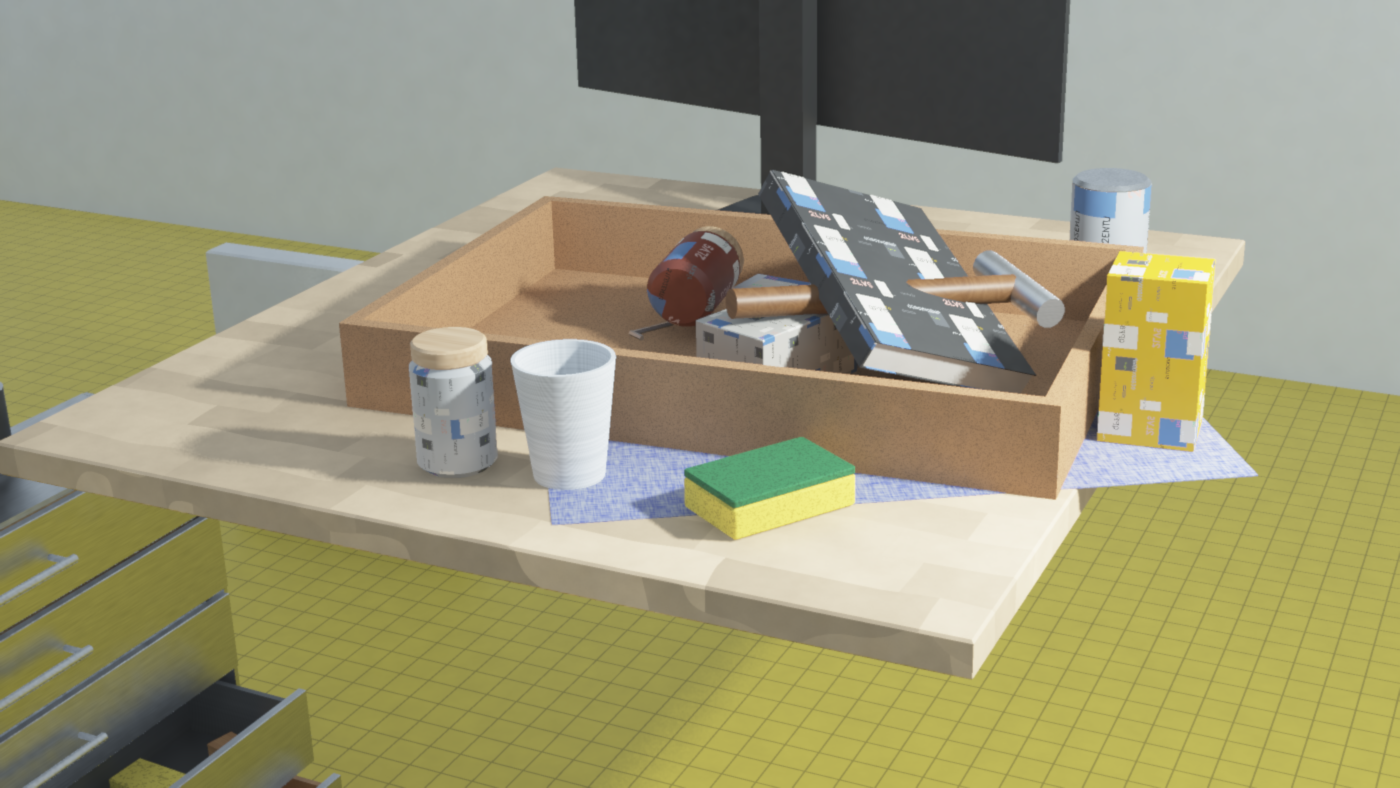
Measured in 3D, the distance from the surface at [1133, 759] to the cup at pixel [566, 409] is 1.65 m.
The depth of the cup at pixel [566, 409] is 1.38 m.
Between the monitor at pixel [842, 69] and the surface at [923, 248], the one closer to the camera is the surface at [923, 248].
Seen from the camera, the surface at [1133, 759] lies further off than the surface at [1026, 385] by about 1.17 m.
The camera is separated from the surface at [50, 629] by 2.23 m.
